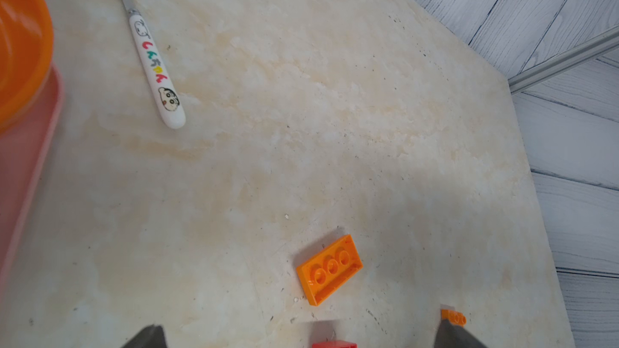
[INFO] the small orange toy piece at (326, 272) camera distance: 9.7 inches.
